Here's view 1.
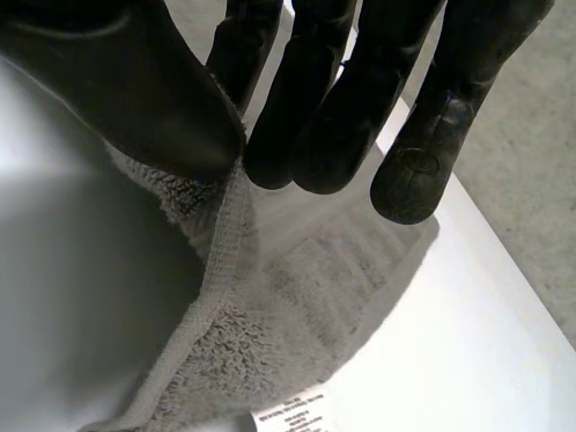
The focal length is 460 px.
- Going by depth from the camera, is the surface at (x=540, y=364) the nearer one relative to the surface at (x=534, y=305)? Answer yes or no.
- Yes.
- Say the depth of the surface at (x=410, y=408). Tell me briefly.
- 0.265 metres from the camera.
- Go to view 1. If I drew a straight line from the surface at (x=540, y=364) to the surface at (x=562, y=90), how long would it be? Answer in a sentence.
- My estimate is 0.350 metres.
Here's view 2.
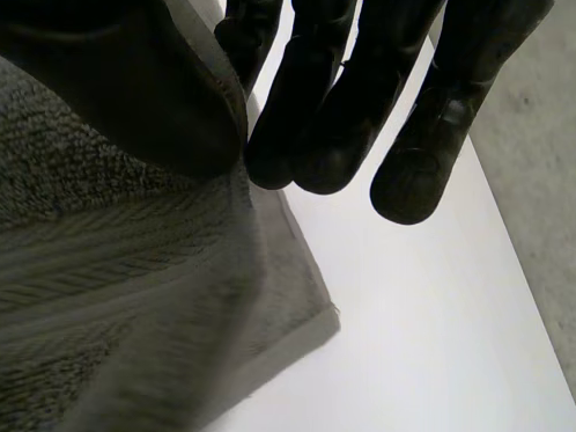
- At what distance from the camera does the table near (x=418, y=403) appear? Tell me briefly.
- 0.341 metres.
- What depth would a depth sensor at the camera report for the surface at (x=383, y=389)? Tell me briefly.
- Somewhere near 0.317 metres.
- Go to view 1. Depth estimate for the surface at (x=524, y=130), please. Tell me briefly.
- About 0.637 metres.
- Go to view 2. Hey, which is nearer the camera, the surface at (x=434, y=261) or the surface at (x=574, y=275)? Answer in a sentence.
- That would be the surface at (x=434, y=261).
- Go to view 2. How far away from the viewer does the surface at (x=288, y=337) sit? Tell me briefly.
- 0.267 metres, roughly.
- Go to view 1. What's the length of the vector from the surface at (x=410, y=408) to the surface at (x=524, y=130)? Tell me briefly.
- About 0.503 metres, straight-line.
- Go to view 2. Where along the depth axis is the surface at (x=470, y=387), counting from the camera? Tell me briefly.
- 0.406 metres, roughly.
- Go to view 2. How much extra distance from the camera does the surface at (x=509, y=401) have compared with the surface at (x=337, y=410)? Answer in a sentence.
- The surface at (x=509, y=401) is farther by 0.175 metres.
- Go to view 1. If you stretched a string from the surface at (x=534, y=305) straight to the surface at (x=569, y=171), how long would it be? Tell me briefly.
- 0.183 metres or so.
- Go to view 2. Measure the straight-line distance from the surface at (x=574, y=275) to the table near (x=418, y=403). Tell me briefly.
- Just about 0.357 metres.
